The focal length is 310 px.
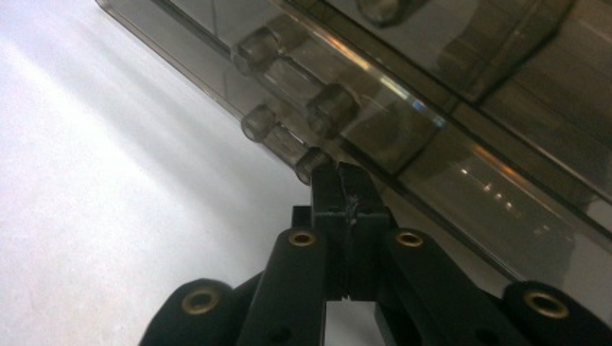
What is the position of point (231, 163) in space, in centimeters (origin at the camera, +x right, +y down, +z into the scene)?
(-3.0, -0.4, 12.6)

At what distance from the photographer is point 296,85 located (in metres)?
0.082

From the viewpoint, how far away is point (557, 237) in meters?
0.071

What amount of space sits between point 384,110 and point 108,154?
0.343 feet

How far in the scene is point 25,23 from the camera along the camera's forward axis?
13.7 cm

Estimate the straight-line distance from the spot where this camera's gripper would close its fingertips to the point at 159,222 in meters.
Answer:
0.063

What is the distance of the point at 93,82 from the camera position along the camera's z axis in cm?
13.1

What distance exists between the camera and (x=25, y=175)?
0.112 m

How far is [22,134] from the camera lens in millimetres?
117

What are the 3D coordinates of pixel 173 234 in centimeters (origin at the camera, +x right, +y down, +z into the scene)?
(-4.7, 2.2, 11.2)

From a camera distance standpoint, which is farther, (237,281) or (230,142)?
(230,142)

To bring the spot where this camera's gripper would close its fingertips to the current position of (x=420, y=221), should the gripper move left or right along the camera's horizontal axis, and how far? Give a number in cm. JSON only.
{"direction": "right", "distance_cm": 2.2}

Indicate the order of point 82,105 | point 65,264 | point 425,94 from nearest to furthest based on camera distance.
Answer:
1. point 425,94
2. point 65,264
3. point 82,105

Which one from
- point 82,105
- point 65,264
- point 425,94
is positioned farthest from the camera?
point 82,105

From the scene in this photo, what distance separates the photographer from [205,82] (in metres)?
0.134

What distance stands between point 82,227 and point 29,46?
86mm

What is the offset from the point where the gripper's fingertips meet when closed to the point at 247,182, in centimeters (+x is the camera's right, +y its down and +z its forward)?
(-3.2, -0.3, 1.2)

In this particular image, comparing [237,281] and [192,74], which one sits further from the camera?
[192,74]

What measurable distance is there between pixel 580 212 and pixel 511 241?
0.019 meters

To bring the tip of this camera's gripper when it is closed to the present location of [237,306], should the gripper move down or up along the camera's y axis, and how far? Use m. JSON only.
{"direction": "down", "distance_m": 0.018}

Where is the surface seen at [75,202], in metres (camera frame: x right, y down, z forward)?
(-0.082, 0.011, 0.111)

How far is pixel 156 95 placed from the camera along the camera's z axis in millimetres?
133

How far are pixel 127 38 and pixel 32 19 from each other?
0.040 meters

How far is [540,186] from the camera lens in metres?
0.065

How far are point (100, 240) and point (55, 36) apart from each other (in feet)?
0.315

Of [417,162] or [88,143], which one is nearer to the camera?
[417,162]

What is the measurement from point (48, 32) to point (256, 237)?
5.09 inches
